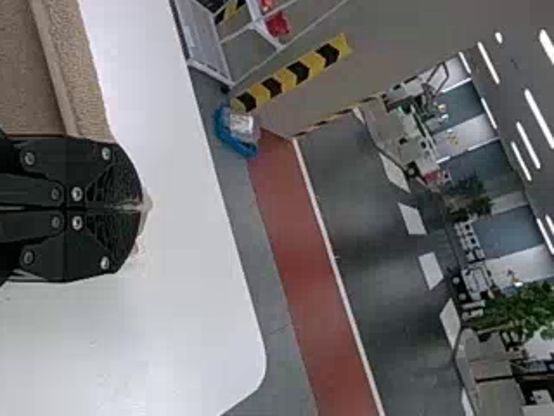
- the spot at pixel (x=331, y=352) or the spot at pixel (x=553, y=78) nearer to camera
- The spot at pixel (x=331, y=352)
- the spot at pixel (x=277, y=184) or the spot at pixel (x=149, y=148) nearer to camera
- The spot at pixel (x=149, y=148)
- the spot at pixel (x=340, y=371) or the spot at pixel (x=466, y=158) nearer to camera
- The spot at pixel (x=340, y=371)
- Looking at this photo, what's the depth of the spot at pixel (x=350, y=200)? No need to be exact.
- 4.1 m
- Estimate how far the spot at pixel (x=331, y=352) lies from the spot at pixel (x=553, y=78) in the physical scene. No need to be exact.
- 5.6 m
